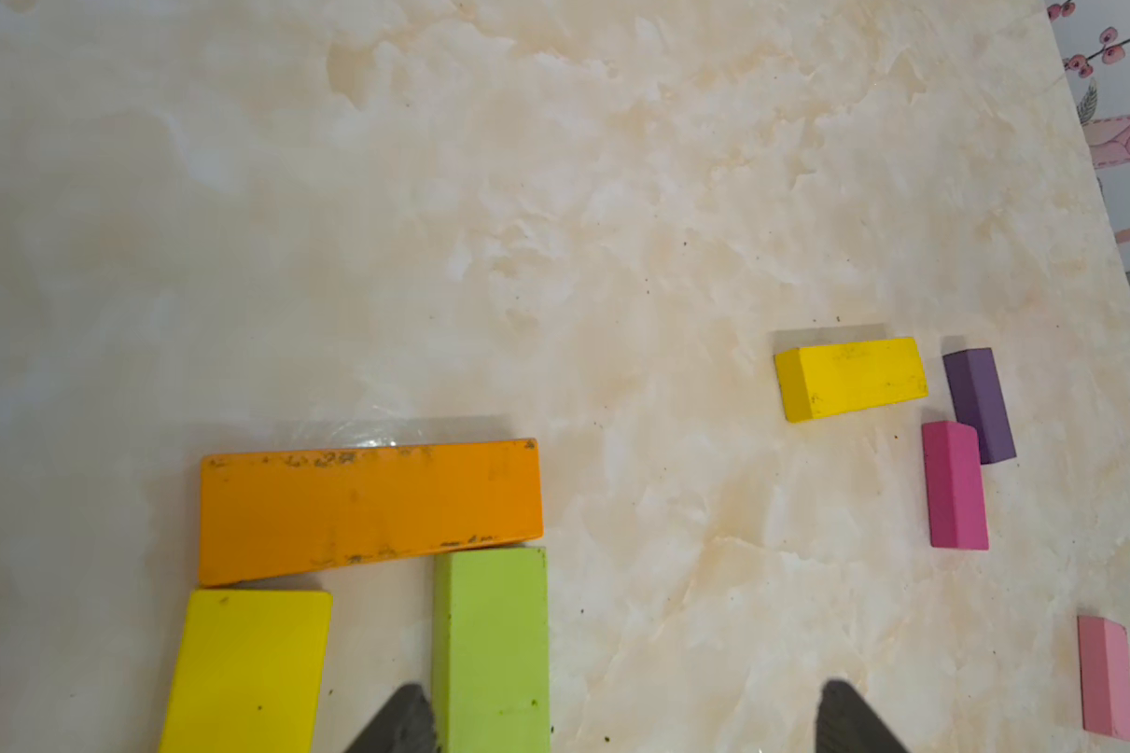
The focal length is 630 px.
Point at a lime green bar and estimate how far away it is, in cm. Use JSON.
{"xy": [491, 615], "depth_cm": 17.5}
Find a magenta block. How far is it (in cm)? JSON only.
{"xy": [951, 443], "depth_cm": 32.1}
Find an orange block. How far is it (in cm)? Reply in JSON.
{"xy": [311, 509], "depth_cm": 15.6}
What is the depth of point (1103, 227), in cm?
54.8
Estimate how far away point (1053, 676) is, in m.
0.358
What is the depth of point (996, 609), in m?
0.338
